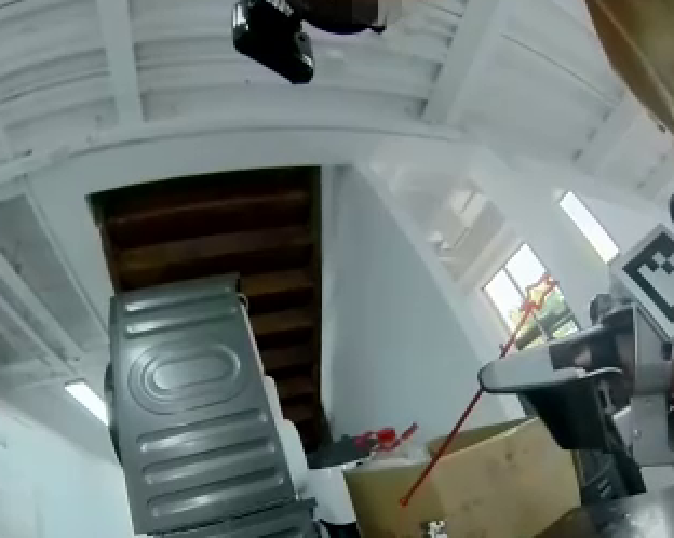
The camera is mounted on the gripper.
### Which lies at a shorter distance from the camera: the surface at x=469, y=528 or the surface at x=467, y=176?
surface at x=469, y=528

### Which lies at a shorter distance from the camera: the surface at x=152, y=348 or the surface at x=376, y=394?
surface at x=152, y=348

### Which lies at a shorter distance from the camera: the surface at x=98, y=407 or the surface at x=217, y=366?
surface at x=217, y=366

### please estimate depth for the surface at x=534, y=515
(in m) Digits only.
0.642

### Between the surface at x=217, y=366 and the surface at x=98, y=407, how far is it? (in m) Digits only.
2.692

### Estimate, in the real 3D scene, the distance from the surface at x=376, y=394 to the surface at x=467, y=176. (in m) Digits only.
1.573

